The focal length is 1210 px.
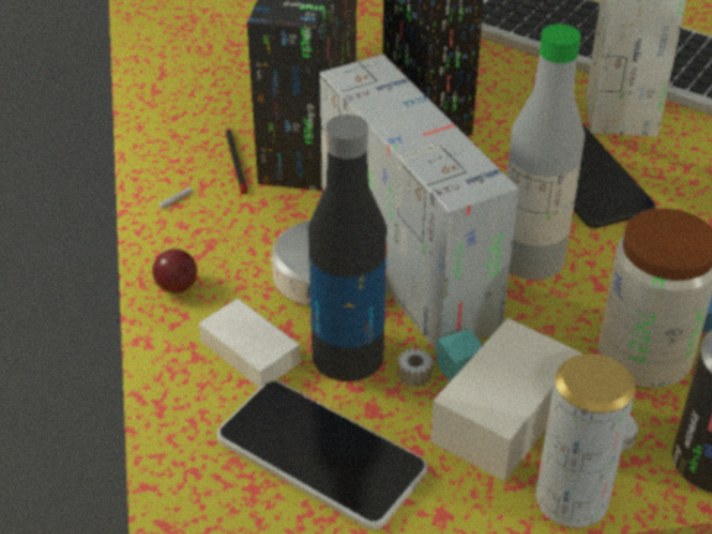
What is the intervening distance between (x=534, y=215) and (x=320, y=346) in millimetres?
217

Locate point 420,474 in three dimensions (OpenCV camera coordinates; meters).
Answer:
(0.048, 0.155, 0.902)

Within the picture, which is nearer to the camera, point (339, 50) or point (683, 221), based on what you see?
point (683, 221)

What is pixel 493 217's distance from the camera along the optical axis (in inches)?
36.63

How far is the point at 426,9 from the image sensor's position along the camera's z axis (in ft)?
3.620

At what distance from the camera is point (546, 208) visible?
1.021 m

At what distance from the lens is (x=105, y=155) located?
267.3cm

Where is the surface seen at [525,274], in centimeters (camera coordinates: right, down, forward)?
(15.1, 0.7, 107.3)

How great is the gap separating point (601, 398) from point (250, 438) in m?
0.282

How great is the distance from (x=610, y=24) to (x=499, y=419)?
45.6 cm

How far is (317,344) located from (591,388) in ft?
0.838

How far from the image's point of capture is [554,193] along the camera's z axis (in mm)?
1011

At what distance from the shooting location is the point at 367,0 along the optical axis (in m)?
1.442

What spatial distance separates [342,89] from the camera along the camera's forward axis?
40.27 inches

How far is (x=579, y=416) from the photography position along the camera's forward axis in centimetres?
79.4
